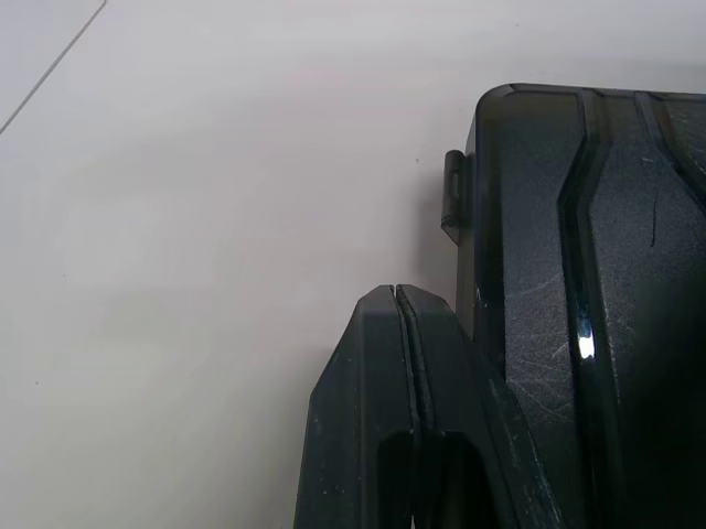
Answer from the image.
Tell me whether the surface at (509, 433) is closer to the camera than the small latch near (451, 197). Yep.
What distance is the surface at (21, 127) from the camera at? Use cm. About 15.4 cm from the camera.
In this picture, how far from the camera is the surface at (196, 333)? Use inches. Somewhere near 4.4 in.
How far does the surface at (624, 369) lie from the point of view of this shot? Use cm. Depth: 8.3 cm.
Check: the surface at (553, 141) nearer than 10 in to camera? Yep.
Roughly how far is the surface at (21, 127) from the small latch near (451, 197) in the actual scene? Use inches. Estimated: 6.0 in.
